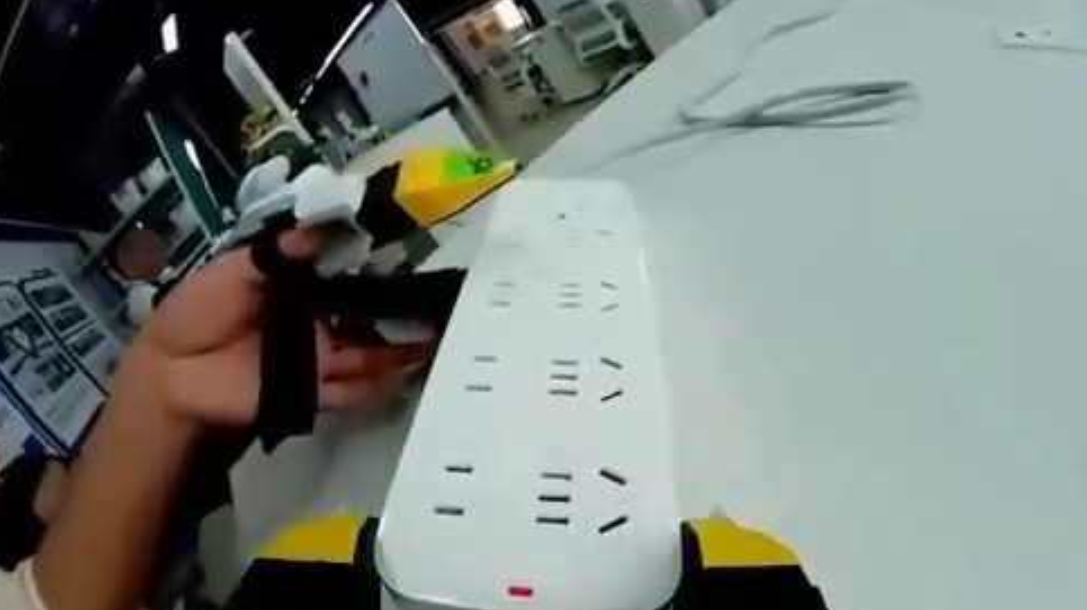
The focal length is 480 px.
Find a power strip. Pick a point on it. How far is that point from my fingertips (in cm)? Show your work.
Where the fingertips would meet: at (566, 502), depth ≈ 12.8 cm
Power strip: at (541, 404), depth ≈ 12.4 cm
Forward = object depth - fingertip depth = 12.4 - 12.8 = -0.4 cm
Right of the fingertips ≈ -0.8 cm
Down from the fingertips ≈ -3.0 cm
Distance = √(forward² + right² + down²) = √((-0.4)² + (-0.8)² + (-3.0)²) = 3.1 cm
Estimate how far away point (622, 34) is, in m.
3.222
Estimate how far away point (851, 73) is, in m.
0.272
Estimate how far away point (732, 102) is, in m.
0.338
